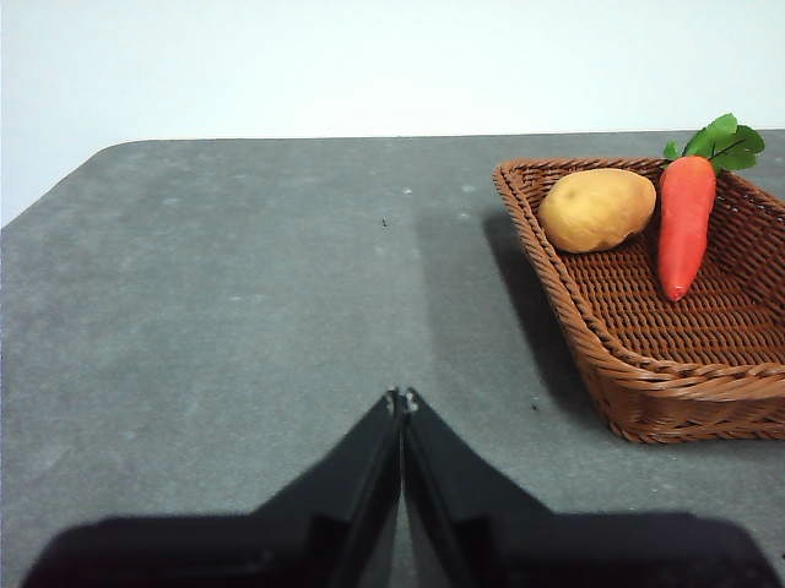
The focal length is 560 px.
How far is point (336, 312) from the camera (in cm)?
38.6
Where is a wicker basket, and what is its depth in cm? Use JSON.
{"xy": [688, 370], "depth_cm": 23.2}
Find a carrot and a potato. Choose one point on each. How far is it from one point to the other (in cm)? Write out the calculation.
Carrot: at (688, 183), depth ≈ 42.0 cm
Potato: at (593, 208), depth ≈ 40.5 cm
Gap in the image plane ≈ 7.9 cm
Depth gap = 42.0 - 40.5 = 1.5 cm
Straight-line distance = sqrt(gap in the image plane^2 + depth gap^2) = sqrt(7.9^2 + 1.5^2) = 8.0 cm
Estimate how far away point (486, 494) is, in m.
0.083
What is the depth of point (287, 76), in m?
0.707
